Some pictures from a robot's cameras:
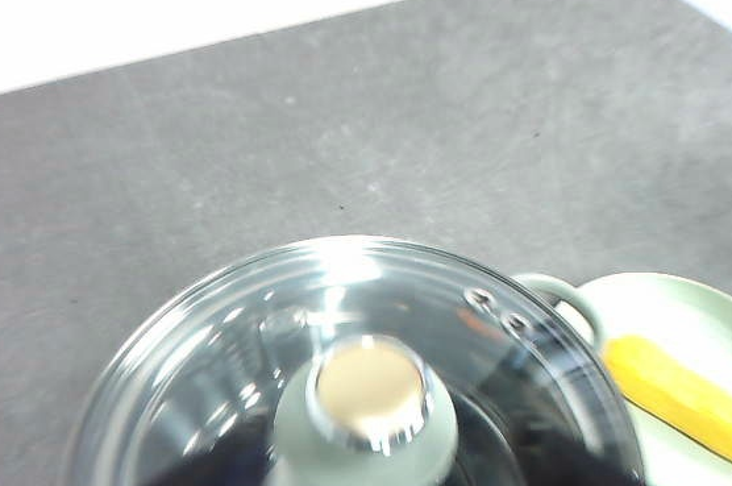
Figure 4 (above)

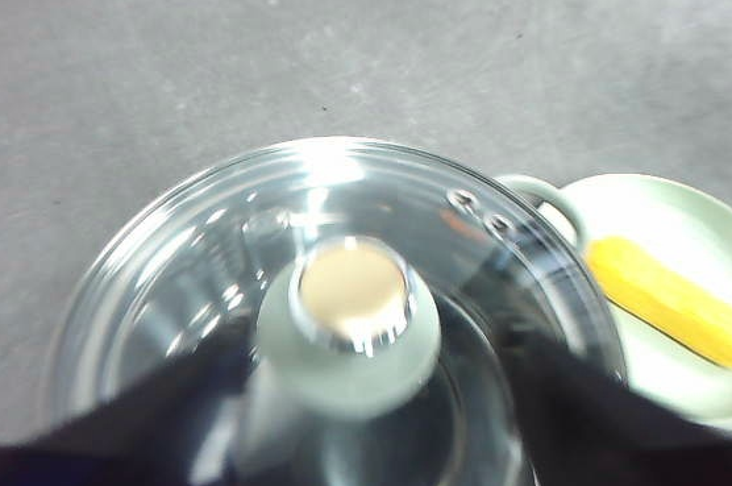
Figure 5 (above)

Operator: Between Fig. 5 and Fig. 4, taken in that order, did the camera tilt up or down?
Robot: Up.
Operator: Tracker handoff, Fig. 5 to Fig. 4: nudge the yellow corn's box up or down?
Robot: Down.
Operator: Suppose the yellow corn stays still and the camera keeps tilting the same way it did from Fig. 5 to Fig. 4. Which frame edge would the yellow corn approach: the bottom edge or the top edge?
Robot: The bottom edge.
